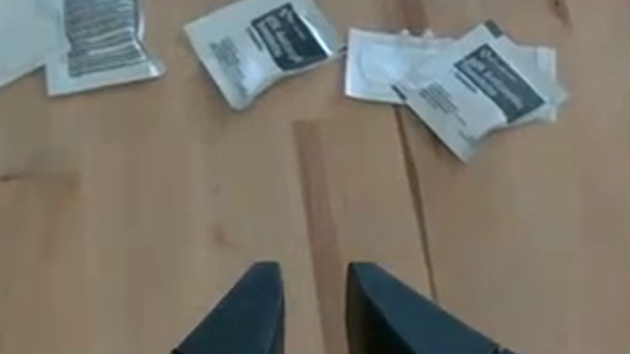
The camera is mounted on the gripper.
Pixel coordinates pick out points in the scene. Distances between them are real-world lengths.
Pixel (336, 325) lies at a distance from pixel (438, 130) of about 3.6 inches.
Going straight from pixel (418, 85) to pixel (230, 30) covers 3.4 inches.
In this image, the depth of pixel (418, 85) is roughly 11.7 inches.
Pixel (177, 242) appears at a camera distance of 10.5 inches.
